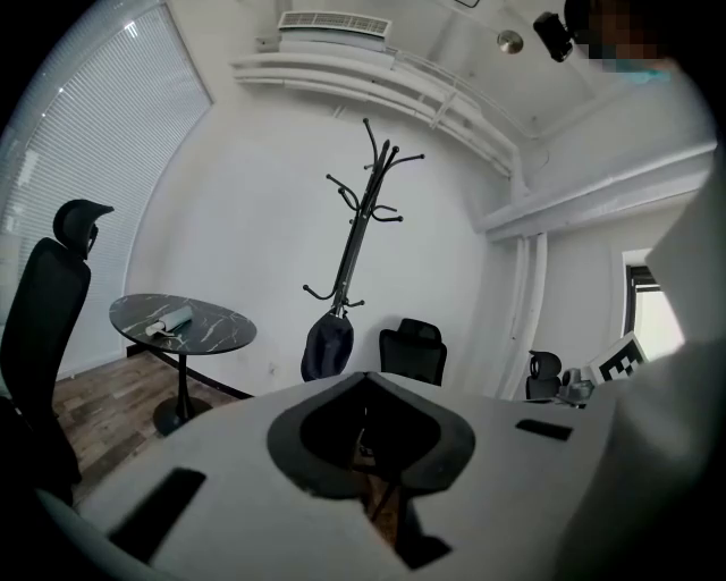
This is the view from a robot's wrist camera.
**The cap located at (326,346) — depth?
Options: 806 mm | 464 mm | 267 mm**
464 mm

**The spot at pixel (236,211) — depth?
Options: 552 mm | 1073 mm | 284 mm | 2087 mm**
1073 mm

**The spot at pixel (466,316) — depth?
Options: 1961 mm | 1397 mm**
1397 mm

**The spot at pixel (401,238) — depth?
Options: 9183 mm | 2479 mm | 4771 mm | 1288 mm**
1288 mm

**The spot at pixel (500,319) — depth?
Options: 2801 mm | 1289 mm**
1289 mm

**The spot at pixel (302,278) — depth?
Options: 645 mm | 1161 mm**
1161 mm

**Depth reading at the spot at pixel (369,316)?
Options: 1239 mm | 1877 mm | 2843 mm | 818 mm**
1239 mm

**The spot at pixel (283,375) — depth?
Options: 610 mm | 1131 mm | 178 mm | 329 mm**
1131 mm

